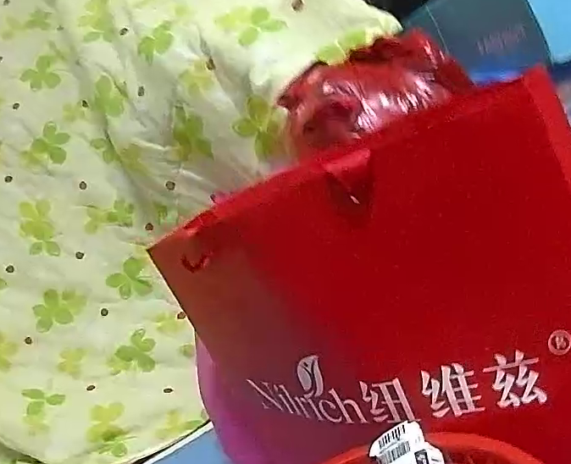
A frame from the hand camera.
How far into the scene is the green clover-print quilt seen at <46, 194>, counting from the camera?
~1137mm
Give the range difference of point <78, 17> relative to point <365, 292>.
~700mm
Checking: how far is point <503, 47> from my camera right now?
~505mm
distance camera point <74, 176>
~1142mm
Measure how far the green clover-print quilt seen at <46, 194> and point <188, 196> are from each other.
~435mm
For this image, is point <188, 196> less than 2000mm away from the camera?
yes
